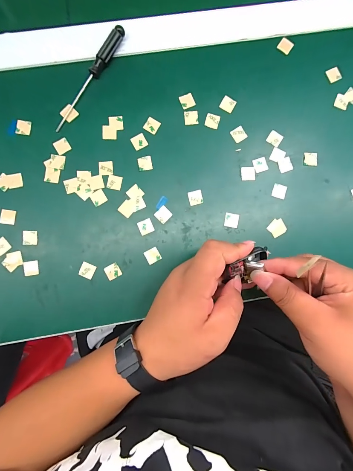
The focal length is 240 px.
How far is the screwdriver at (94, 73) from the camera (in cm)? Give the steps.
Edge pixels: (121, 27), (57, 132)
Physical span parallel to the image plane ≈ 13.6 cm
Span in pixels = √((121 − 57)² + (132 − 27)²) = 123 px
Distance from the camera = focal length × physical span ÷ span in pixels = 240 × 13.6 ÷ 123 = 26.5 cm
